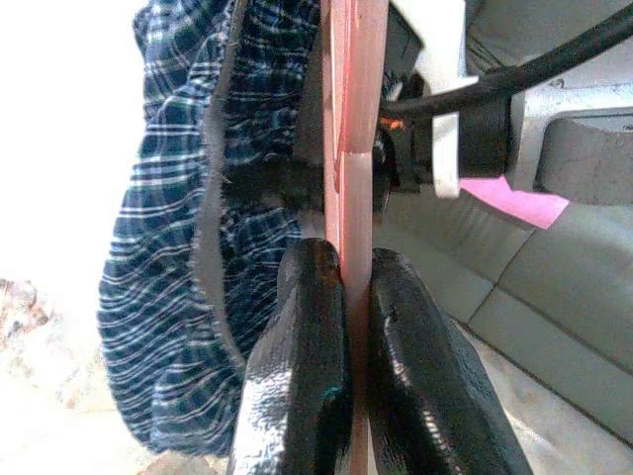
How far off is the bar @ (348, 118) from whoever took this picture? Use cm. Just the number. Answer: 7.0
For this image, is the point at (460, 263) less than 50 centimetres away from the camera? Yes or no? Answer: No.
For this image, determine the depth of the point at (18, 261). Use cm. Just the number. Answer: 83.5
